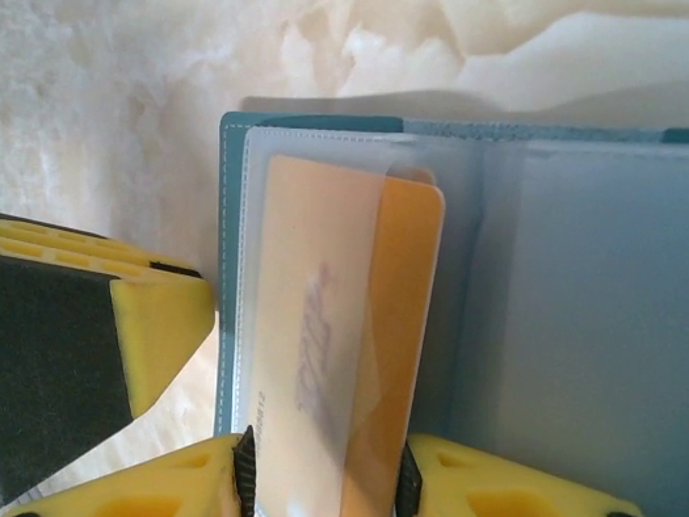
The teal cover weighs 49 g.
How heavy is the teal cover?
The teal cover weighs 49 g.
How far away from the viewer does the orange credit card @ (407, 337) sit?
3.2 inches
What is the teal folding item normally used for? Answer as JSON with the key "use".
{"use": "holding cards or documents"}
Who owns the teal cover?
I can't tell from the photo who owns the teal cover.
If you stretched a string from the spot at (495, 156) straight to the spot at (407, 343), how long would it be?
1.3 inches
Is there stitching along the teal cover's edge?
Yes, a line of stitching runs along the teal cover's edge.
